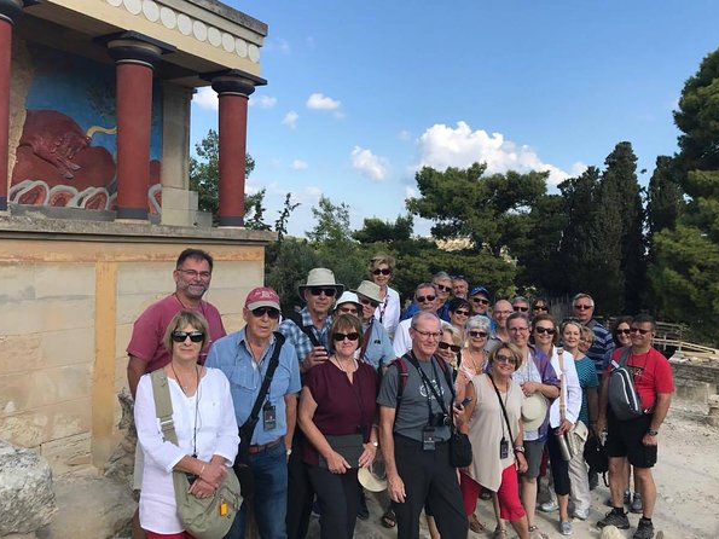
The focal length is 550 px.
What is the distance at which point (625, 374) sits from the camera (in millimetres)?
4772

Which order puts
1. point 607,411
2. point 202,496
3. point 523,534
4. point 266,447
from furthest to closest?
point 607,411
point 523,534
point 266,447
point 202,496

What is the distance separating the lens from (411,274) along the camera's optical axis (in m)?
25.1

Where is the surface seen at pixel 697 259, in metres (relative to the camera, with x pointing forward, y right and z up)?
(17.94, 11.20, 0.34)

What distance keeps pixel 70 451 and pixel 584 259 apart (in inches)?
944

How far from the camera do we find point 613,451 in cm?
502

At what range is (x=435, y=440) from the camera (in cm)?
368

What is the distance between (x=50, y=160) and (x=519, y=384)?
714 cm

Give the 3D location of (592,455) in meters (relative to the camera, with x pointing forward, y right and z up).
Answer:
(5.31, 2.27, -1.81)

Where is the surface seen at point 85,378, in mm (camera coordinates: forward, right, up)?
(6604, -3240, -1293)

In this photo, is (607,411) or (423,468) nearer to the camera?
(423,468)

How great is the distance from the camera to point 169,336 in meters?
2.85

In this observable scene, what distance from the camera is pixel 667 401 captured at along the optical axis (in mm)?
4573

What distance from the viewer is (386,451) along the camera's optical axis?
11.7ft

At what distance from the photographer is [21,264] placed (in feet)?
19.5

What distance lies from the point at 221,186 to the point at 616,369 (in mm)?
7123

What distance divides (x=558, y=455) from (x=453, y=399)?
5.91 feet

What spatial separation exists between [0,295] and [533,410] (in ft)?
17.6

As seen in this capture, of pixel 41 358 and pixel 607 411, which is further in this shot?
pixel 41 358

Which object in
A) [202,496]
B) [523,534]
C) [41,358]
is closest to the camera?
[202,496]

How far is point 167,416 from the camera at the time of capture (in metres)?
2.72

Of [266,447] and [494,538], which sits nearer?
[266,447]

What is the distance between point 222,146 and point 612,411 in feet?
24.4
